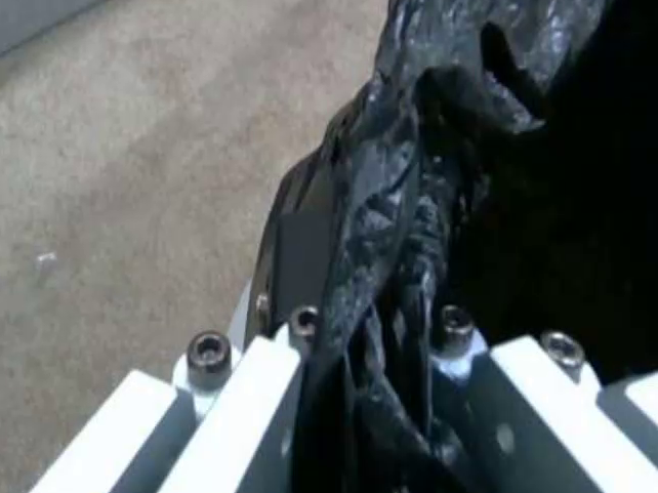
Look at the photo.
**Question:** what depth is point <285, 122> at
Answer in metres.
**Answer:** About 0.559 m

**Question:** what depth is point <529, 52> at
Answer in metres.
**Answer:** About 0.113 m

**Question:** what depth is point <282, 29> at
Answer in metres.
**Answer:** About 0.630 m

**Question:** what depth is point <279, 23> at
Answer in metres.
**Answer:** About 0.635 m

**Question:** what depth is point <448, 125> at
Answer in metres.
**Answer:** About 0.113 m

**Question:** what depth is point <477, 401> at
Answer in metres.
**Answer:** About 0.095 m

